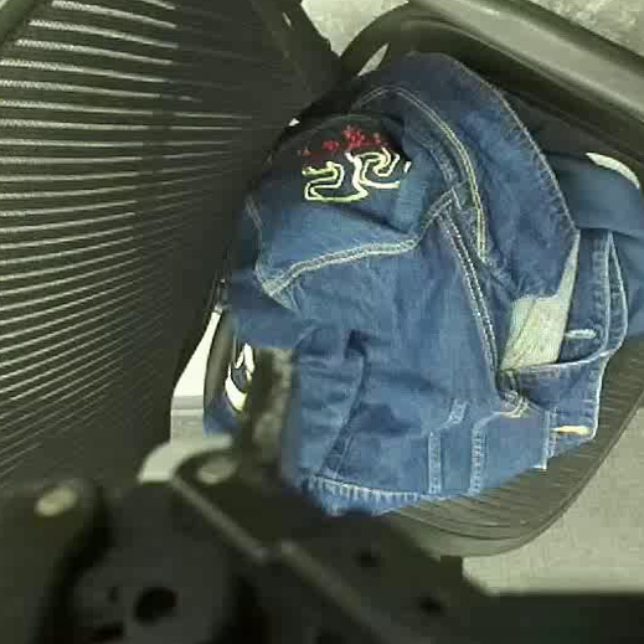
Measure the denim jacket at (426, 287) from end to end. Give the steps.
Actual span ≈ 41.3 cm
Opposite edges: (357, 80), (493, 485)
Span in pixels = √((493 - 357)² + (485 - 80)²) = 427 px
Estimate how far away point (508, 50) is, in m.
0.634
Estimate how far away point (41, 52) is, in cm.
39.4
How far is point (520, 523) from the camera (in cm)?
102.4
